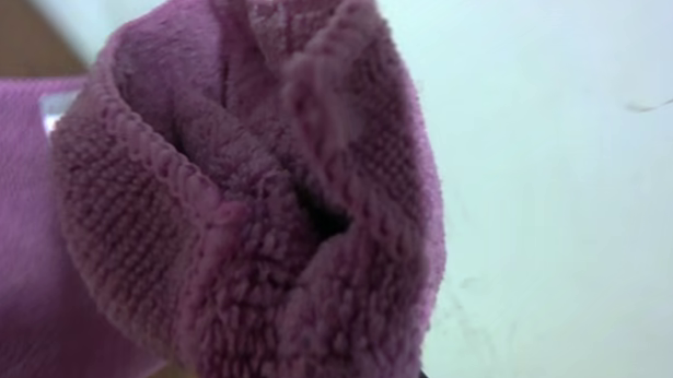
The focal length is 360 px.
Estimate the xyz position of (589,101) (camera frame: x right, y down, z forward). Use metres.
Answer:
(0.147, -0.051, 0.201)

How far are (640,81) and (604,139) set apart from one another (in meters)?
0.036

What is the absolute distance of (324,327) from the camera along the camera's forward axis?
0.201 ft

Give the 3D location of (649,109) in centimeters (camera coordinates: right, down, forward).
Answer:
(17.6, -4.5, 19.4)

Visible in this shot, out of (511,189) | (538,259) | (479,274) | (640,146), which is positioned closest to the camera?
(640,146)

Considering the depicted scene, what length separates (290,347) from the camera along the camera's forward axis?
6.3cm

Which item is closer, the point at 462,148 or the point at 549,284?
the point at 462,148

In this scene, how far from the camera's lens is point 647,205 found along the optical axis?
22.6 centimetres

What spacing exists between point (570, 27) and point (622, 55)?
0.102 ft

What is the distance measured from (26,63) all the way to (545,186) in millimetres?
338

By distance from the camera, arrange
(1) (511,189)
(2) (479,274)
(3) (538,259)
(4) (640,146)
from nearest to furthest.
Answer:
(4) (640,146) < (1) (511,189) < (3) (538,259) < (2) (479,274)

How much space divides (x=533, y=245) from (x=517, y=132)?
10.0 cm

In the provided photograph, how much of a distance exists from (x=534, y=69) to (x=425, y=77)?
63 millimetres

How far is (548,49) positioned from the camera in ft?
0.635

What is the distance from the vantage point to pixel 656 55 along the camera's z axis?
0.591 ft

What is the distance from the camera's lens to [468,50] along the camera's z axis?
0.207 meters

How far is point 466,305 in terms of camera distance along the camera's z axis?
1.072ft

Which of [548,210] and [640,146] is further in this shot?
[548,210]

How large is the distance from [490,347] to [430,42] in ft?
0.988

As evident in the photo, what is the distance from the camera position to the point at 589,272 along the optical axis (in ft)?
0.892

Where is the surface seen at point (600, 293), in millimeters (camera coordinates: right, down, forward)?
(213, 84, 279)

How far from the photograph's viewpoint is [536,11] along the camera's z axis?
0.609ft

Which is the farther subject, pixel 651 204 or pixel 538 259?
pixel 538 259
